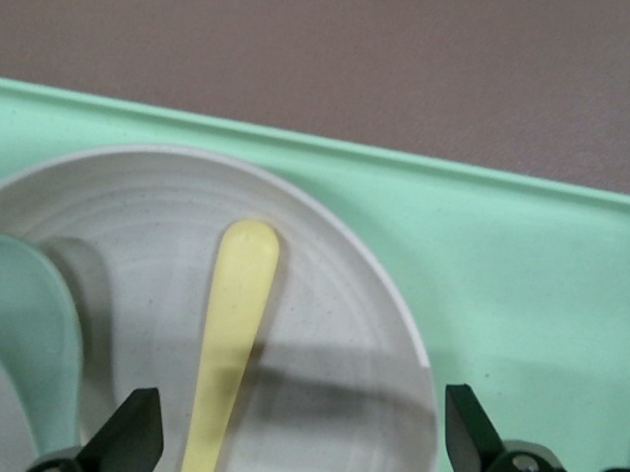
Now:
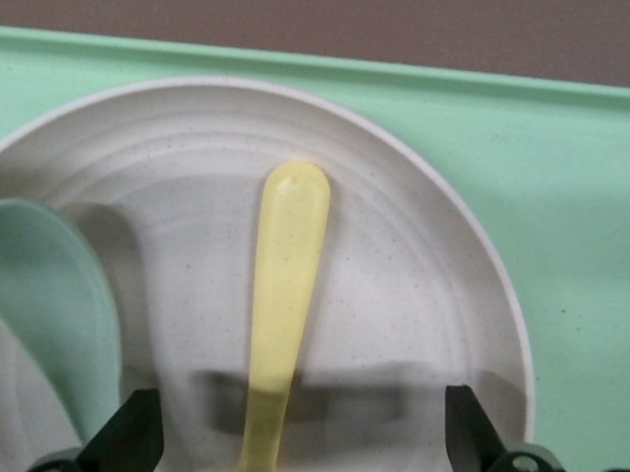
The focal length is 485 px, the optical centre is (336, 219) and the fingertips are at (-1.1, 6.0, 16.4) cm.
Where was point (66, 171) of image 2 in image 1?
[50, 210]
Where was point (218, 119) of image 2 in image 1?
[186, 178]
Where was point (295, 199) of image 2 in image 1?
[246, 254]
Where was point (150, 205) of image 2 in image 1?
[122, 244]
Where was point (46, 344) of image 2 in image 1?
[19, 359]
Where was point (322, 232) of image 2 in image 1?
[268, 286]
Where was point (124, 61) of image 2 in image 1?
[113, 117]
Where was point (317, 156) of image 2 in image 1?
[270, 217]
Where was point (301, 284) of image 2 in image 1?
[246, 329]
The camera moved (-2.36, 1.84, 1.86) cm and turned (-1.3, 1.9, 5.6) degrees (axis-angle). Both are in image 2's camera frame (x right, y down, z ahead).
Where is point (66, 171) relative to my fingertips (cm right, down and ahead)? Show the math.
Same point in image 1: (50, 210)
Lens distortion: small
Without the rotation = (50, 210) rotated by (1.3, -1.9, -5.6) degrees = (28, 228)
Shift in y = 228 - 171 = 57 px
Pixels from centre = 228 - 219 = 9 px
Depth = (focal length * move down - pixels from centre * move ahead) / shift = (485 * 1.84 - 9 * 1.86) / 57 = (892.4 - 16.74) / 57 = 875.66 / 57 = 15.4 cm
Right of the camera = (x - centre x) * depth / focal length = (66 - 336) * 15.4 / 485 = -8.6 cm
Down from the camera = (y - centre y) * depth / focal length = (171 - 219) * 15.4 / 485 = -1.5 cm
Offset = (right, down, depth) - fingertips = (-8.6, -1.5, 15.4) - (-1.1, 6.0, 16.4) = (-7.5, -7.5, -1.0) cm
Is that point where the fingertips would close? no
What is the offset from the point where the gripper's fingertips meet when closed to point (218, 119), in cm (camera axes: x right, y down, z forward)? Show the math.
Same point in image 1: (186, 178)
Lens distortion: small
Without the rotation = (186, 178) rotated by (1.3, -1.9, -5.6) degrees = (164, 182)
Shift in y = 182 - 119 = 63 px
Pixels from centre = 182 - 219 = -37 px
Depth = (focal length * move down - pixels from centre * move ahead) / shift = (485 * 1.84 - (-37) * 1.86) / 63 = (892.4 - (-68.82)) / 63 = 961.22 / 63 = 15.3 cm
Right of the camera = (x - centre x) * depth / focal length = (218 - 336) * 15.3 / 485 = -3.7 cm
Down from the camera = (y - centre y) * depth / focal length = (119 - 219) * 15.3 / 485 = -3.2 cm
Offset = (right, down, depth) - fingertips = (-3.7, -3.2, 15.3) - (-1.1, 6.0, 16.4) = (-2.6, -9.2, -1.1) cm
Is that point where the fingertips would close? no
